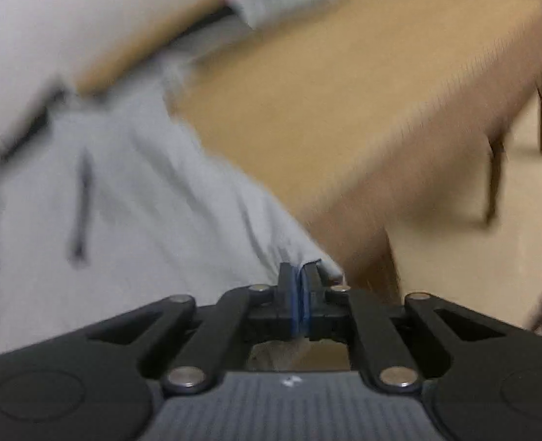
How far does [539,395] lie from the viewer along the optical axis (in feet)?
0.15

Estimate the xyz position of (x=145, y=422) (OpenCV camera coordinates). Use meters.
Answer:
(-0.020, 0.032, 0.049)

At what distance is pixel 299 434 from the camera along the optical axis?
47 millimetres

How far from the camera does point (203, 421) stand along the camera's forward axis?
0.165 ft

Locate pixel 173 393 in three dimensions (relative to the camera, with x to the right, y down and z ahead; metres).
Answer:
(-0.018, 0.031, 0.058)

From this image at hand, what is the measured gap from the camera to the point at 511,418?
43 mm

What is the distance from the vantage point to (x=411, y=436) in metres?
0.04

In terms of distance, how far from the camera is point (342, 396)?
56 mm

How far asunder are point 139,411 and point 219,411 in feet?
0.04

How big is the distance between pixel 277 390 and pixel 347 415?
0.52 inches

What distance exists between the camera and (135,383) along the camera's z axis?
0.188 feet

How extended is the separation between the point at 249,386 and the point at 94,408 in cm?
2.8

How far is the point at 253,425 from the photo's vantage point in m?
0.05

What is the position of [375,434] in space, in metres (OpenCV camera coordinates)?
(0.015, 0.032, 0.046)

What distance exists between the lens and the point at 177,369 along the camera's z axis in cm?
6.3
